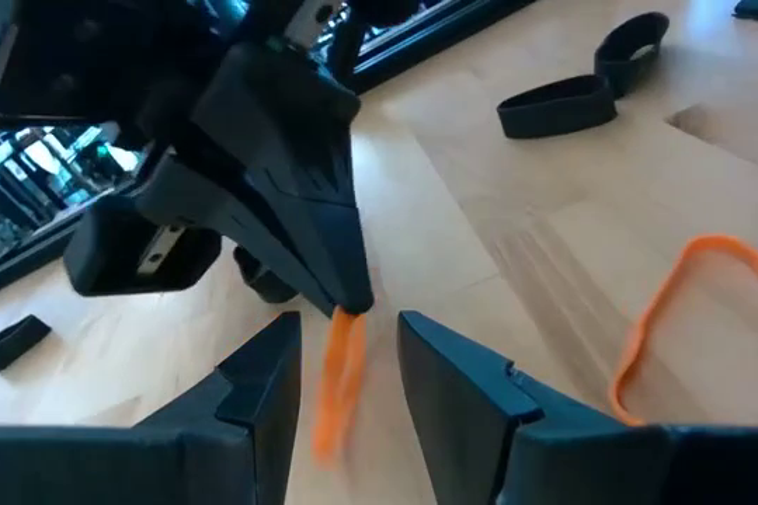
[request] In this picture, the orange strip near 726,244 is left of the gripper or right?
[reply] Right
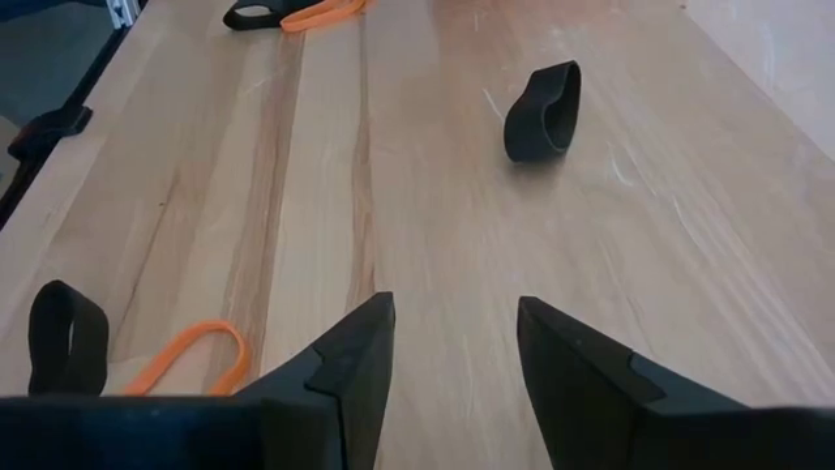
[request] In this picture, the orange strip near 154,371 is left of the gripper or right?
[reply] Left
